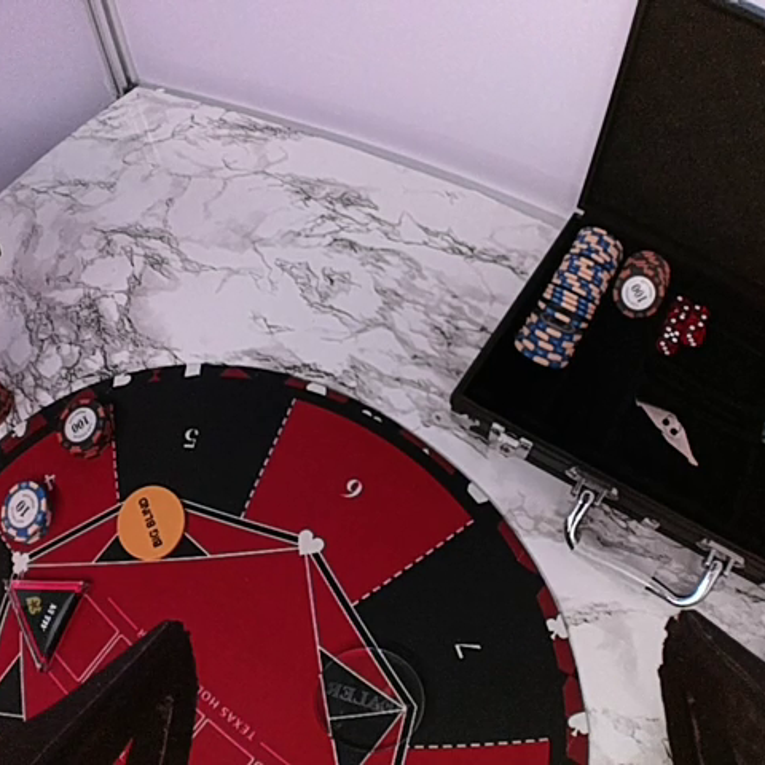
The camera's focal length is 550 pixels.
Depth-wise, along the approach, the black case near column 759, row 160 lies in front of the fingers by 28.1 cm.
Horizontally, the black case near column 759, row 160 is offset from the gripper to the right.
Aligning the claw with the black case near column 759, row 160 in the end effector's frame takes 23.0 cm right and 8.7 cm up.
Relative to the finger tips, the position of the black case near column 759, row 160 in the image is higher.
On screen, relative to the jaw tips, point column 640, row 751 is lower.
